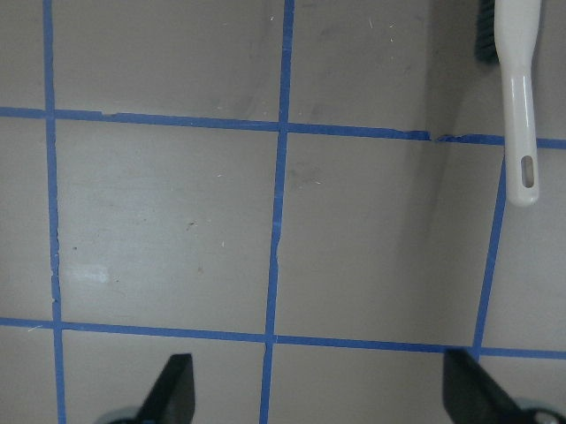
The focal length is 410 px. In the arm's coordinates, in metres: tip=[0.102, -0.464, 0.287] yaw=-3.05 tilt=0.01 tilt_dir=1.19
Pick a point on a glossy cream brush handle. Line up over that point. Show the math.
Glossy cream brush handle: pixel (517, 17)
Where the gripper would land: (299, 235)
Gap right in the image ≈ 0.191 m
Gap up in the image ≈ 0.198 m
Image right, in the arm's axes = (cos(yaw), sin(yaw)) = (cos(-3.05), sin(-3.05)) = (-0.996, -0.091)
Image up, in the arm's axes = (-sin(yaw), cos(yaw)) = (0.091, -0.996)
Move = gap right * image right + gap up * image up = 0.191 * (-0.996, -0.091) + 0.198 * (0.091, -0.996) = (-0.172, -0.215) m
Goal = tip + move = (0.102, -0.464) + (-0.172, -0.215) = (-0.070, -0.679) m
Distance to move = sqrt((-0.172)^2 + (-0.215)^2) = 0.275 m
Lined up before moving (within 0.02 m)? 0.275 >= 0.02, so no
